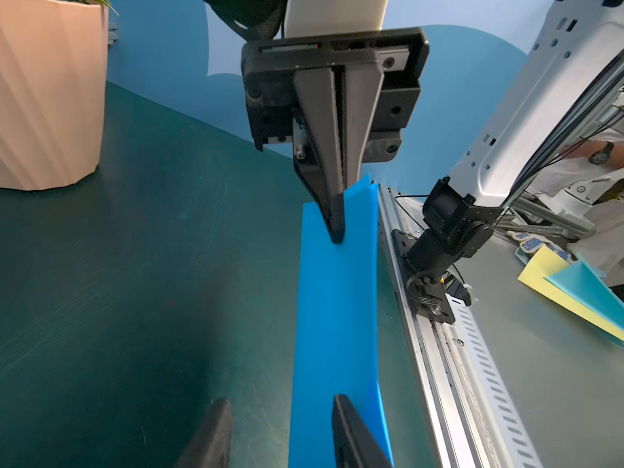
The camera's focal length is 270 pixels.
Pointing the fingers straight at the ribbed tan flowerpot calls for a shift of 22.3 centimetres left and 11.3 centimetres up.
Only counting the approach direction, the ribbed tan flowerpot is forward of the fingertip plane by 19.3 centimetres.
